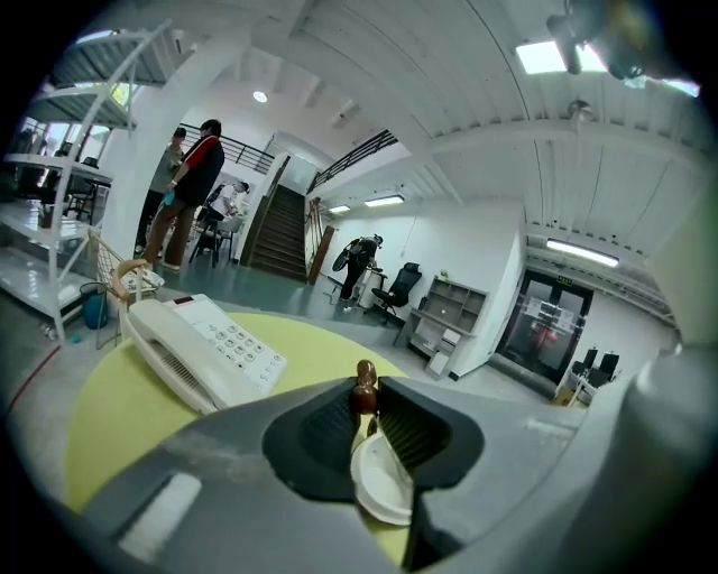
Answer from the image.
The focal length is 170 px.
Need depth of point 432,197 from the camera. Give it in feet.
Answer:
It's about 9.4 feet away.
Need depth of point 406,284 from the camera. Give it in feet.
Answer:
It's about 8.9 feet away.
Need depth of point 496,238 from the camera. Give it in feet.
Answer:
It's about 6.4 feet away.
Need depth of point 459,360 from the camera. Give it in feet.
Answer:
It's about 6.6 feet away.
Need depth of point 465,259 from the camera. Give it in feet.
Answer:
It's about 7.5 feet away.
Need depth of point 463,339 from the camera. Give it in feet.
Answer:
It's about 6.4 feet away.
Tell me the distance between the camera and point 356,153. Give it in feet.
Answer:
11.6 feet from the camera.
Determine the distance from point 496,238 to point 432,197. Give it in feet.
Answer:
Around 4.8 feet.
